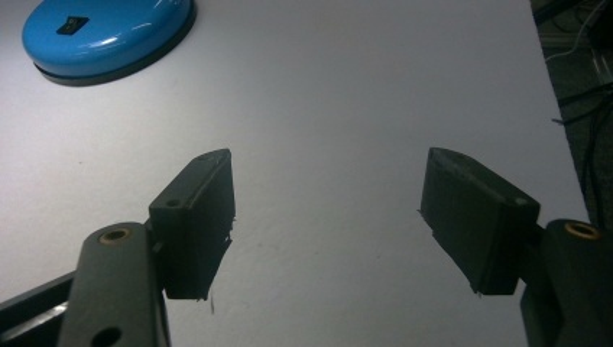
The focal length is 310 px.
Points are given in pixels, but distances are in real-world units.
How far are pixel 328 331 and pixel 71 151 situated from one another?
0.645ft

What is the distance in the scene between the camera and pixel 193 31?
26.2 cm

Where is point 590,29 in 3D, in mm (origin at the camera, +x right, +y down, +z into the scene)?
(1178, -598, 1291)

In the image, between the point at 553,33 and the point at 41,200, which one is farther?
the point at 553,33

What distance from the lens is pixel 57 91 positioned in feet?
0.789

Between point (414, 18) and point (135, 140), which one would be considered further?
point (414, 18)

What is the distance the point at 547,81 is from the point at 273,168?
0.171 meters

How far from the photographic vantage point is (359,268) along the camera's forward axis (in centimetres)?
14.1

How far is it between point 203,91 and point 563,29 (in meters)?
1.758

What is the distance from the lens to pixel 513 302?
0.126 meters

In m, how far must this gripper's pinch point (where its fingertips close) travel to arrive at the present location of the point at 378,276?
0.051

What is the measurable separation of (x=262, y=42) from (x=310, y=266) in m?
0.177

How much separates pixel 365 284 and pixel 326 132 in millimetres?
89

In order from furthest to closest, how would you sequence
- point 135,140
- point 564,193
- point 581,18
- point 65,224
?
point 581,18
point 135,140
point 65,224
point 564,193

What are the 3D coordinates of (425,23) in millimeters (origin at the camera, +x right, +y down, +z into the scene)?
(89, -111, 230)

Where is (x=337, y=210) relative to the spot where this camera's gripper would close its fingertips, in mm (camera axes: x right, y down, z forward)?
(7, 10, 46)

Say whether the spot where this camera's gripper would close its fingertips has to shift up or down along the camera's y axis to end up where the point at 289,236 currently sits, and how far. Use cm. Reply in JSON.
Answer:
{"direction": "down", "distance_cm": 2.2}

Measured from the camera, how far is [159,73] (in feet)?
0.777

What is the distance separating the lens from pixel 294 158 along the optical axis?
0.585 ft

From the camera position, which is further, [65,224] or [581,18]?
[581,18]

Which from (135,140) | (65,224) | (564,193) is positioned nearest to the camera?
(564,193)

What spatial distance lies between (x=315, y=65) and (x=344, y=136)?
0.067 meters

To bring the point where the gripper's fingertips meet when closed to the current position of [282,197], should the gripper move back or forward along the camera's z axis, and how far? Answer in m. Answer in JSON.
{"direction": "forward", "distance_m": 0.054}

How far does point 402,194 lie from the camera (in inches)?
6.22

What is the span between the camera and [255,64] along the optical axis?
228 mm

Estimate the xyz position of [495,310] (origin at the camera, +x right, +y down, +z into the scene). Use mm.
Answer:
(77, 55, 125)

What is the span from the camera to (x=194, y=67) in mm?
235
